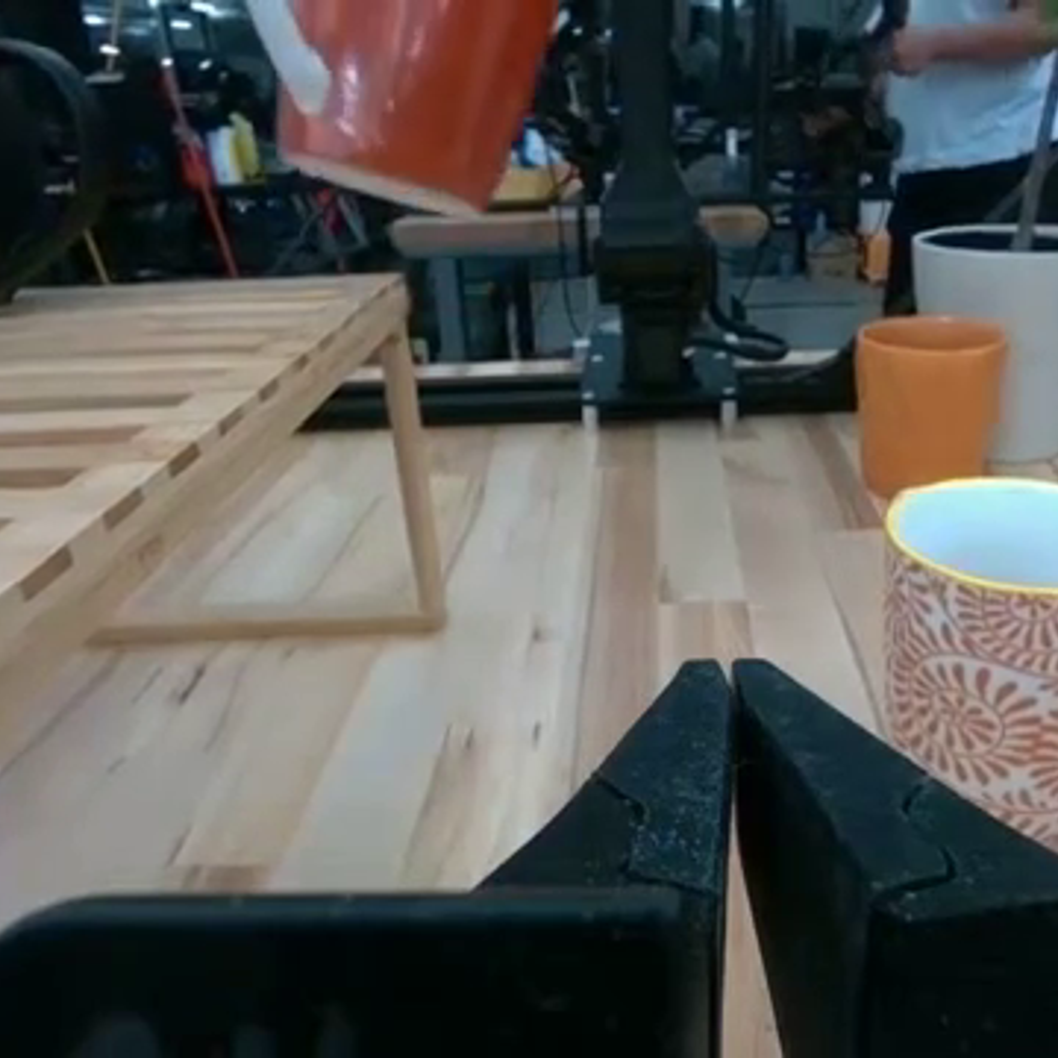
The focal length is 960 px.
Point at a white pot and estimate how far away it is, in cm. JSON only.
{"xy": [1044, 292], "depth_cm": 62.5}
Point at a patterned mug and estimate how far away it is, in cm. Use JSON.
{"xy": [1030, 559], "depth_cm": 34.9}
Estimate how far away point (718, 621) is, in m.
0.499
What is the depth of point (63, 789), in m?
0.389
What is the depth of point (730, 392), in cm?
79.3
